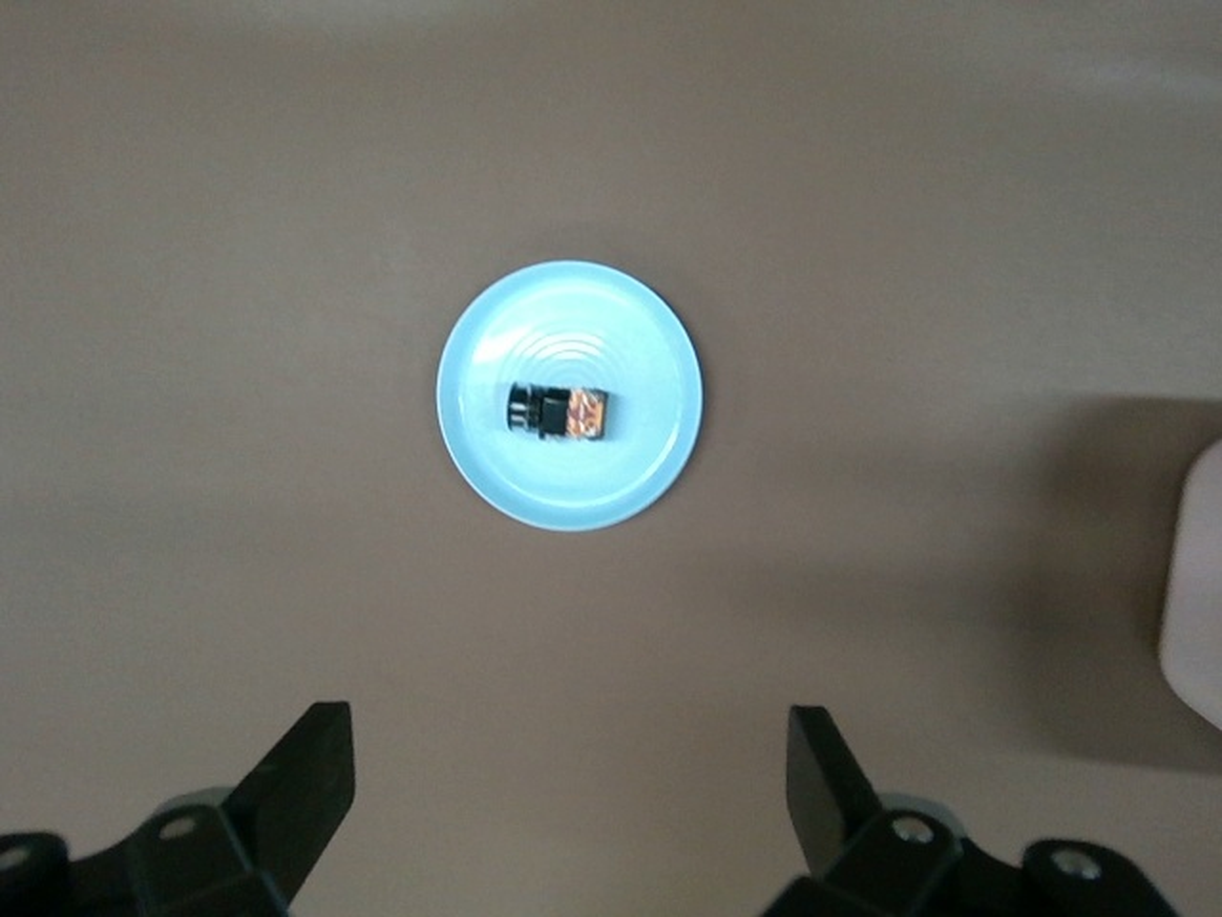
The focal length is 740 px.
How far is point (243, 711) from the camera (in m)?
0.583
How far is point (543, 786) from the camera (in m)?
0.564
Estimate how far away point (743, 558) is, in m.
0.530
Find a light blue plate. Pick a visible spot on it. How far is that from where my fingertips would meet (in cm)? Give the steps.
Where the fingertips would meet: at (570, 746), depth: about 16.4 cm
Light blue plate: at (558, 323), depth: about 52.0 cm
Ahead = object depth - fingertip depth = 52.0 - 16.4 = 35.6 cm
Right of the fingertips: about -3.1 cm
Down from the fingertips: about -16.2 cm
Total distance = sqrt(ahead^2 + right^2 + down^2) = sqrt(35.6^2 + (-3.1)^2 + (-16.2)^2) = 39.2 cm
